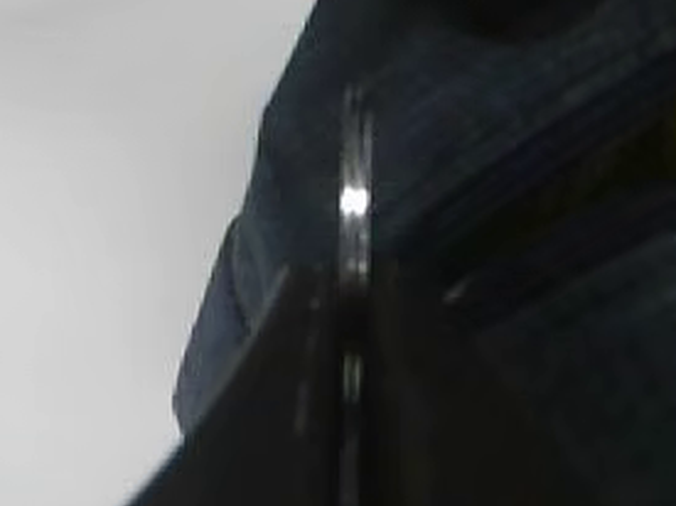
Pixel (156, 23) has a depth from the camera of forty centimetres.
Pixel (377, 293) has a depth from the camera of eleven centimetres.
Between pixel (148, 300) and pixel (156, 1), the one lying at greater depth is pixel (156, 1).
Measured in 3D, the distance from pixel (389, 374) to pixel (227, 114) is twenty-eight centimetres.
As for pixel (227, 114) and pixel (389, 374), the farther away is pixel (227, 114).
